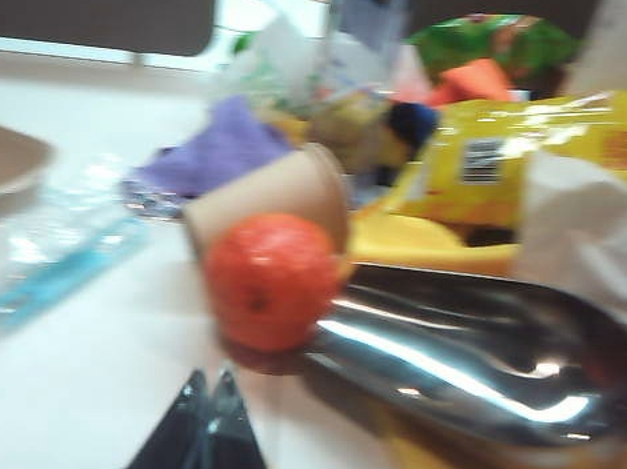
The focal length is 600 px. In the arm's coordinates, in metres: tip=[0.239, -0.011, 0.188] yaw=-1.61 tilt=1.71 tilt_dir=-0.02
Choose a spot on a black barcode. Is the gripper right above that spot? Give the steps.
Black barcode: pixel (482, 160)
Going straight down, the gripper lands: below the picture
Gap right in the picture ≈ 0.157 m
Gap up in the picture ≈ 0.311 m
Picture right, in the arm's axes = (cos(yaw), sin(yaw)) = (cos(-1.61), sin(-1.61)) = (-0.039, -0.999)
Picture up, in the arm's axes = (-sin(yaw), cos(yaw)) = (0.999, -0.039)
Move = gap right * picture right + gap up * picture up = 0.157 * (-0.039, -0.999) + 0.311 * (0.999, -0.039) = (0.305, -0.169) m
New position = tip + move = (0.239, -0.011) + (0.305, -0.169) = (0.544, -0.180) m
Distance to move = sqrt(0.305^2 + (-0.169)^2) = 0.349 m
Lined up (within 0.02 m)? 0.349 >= 0.02, so no
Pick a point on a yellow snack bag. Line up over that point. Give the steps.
Yellow snack bag: pixel (542, 155)
Going straight down, the gripper lands: below the picture
Gap right in the picture ≈ 0.184 m
Gap up in the picture ≈ 0.287 m
Picture right, in the arm's axes = (cos(yaw), sin(yaw)) = (cos(-1.61), sin(-1.61)) = (-0.039, -0.999)
Picture up, in the arm's axes = (-sin(yaw), cos(yaw)) = (0.999, -0.039)
Move = gap right * picture right + gap up * picture up = 0.184 * (-0.039, -0.999) + 0.287 * (0.999, -0.039) = (0.280, -0.195) m
New position = tip + move = (0.239, -0.011) + (0.280, -0.195) = (0.519, -0.206) m
Distance to move = sqrt(0.280^2 + (-0.195)^2) = 0.341 m
Already lined up (within 0.02 m)? 0.341 >= 0.02, so no
